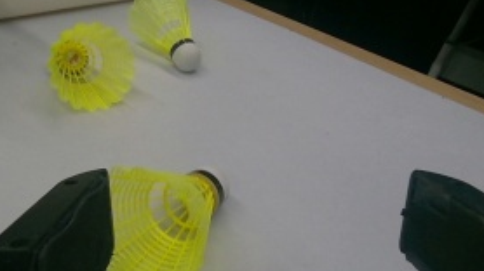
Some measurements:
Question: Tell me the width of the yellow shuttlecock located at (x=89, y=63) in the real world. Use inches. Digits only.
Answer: 2.5

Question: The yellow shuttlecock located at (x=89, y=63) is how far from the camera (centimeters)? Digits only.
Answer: 28.8

